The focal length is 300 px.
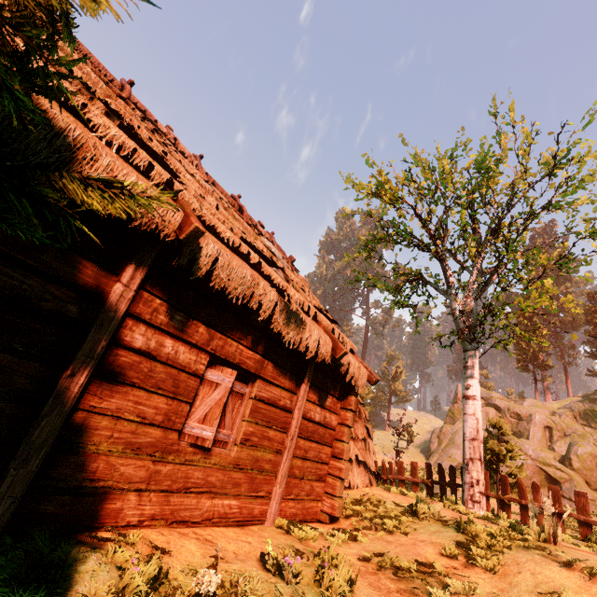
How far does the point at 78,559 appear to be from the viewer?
107 inches

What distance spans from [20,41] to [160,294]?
2.85 meters

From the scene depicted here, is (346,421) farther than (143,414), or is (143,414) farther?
(346,421)

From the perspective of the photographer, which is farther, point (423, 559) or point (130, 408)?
point (423, 559)

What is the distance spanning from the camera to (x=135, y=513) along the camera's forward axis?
3.53 meters

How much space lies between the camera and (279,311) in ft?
17.1

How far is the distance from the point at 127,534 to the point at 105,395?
1536mm

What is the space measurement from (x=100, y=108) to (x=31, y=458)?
4441mm

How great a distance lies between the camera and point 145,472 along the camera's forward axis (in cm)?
365

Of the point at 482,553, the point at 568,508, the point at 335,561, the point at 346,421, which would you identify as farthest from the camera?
the point at 568,508

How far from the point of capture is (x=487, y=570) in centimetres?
457

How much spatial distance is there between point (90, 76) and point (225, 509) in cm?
735

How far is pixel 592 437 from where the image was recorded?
29.9 m

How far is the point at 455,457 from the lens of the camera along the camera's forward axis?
3281 centimetres

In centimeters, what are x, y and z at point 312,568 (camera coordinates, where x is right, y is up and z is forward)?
(18, -352, 389)

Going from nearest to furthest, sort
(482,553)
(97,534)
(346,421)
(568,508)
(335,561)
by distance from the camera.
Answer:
(97,534) → (335,561) → (482,553) → (346,421) → (568,508)

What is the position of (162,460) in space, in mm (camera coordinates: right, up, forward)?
(-1738, -2072, 3822)

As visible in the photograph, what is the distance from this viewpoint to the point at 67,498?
119 inches

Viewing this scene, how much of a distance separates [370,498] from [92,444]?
6852mm

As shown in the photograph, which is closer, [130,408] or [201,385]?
[130,408]

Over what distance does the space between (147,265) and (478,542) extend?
7.20m

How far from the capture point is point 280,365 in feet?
18.8

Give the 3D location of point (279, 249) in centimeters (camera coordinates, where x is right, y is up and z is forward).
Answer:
(-72, 185, 1126)
